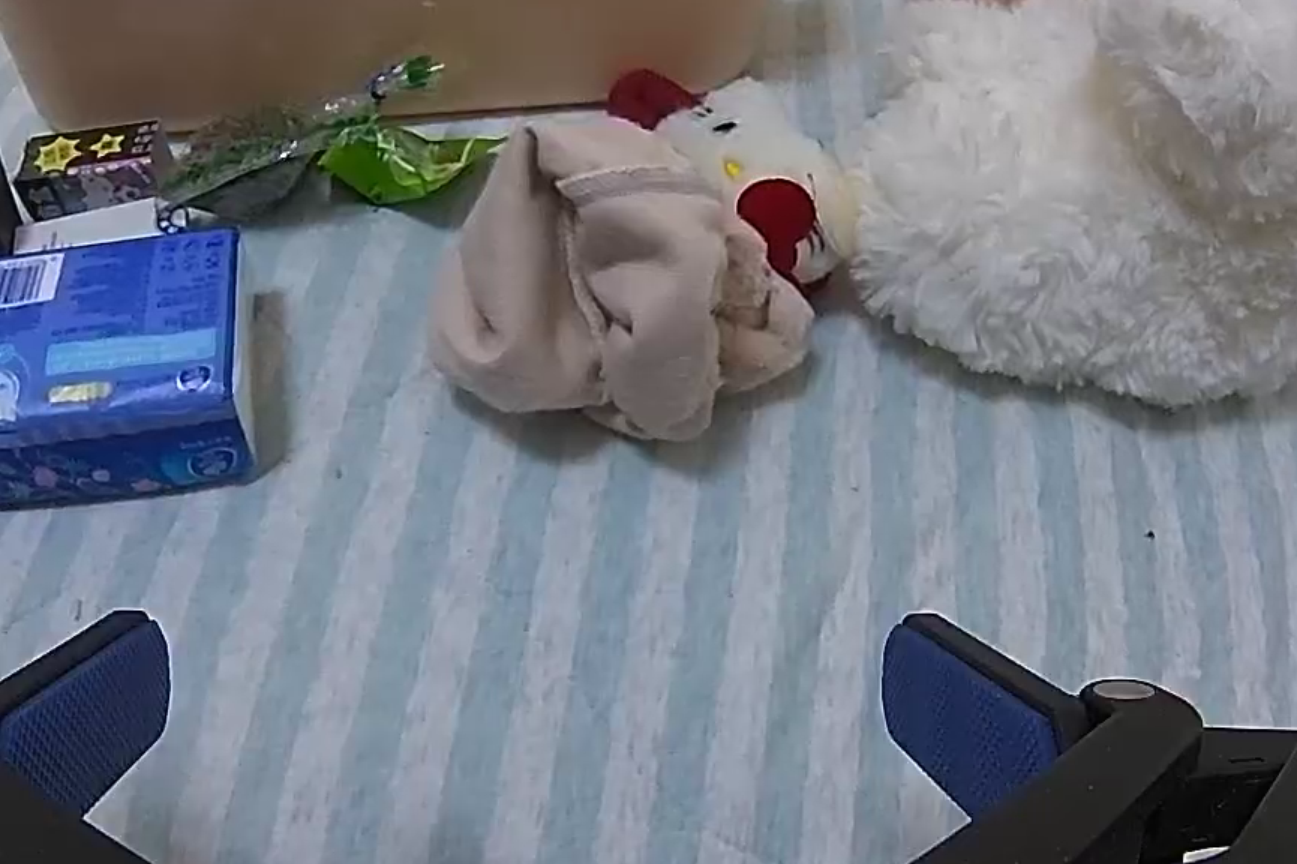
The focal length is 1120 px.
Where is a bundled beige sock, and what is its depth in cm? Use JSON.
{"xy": [602, 282], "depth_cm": 26.2}
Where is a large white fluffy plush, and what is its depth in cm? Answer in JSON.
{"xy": [1126, 147], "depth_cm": 26.0}
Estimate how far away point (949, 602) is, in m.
0.266
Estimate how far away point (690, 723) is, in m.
0.251
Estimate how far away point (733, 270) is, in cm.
28.2
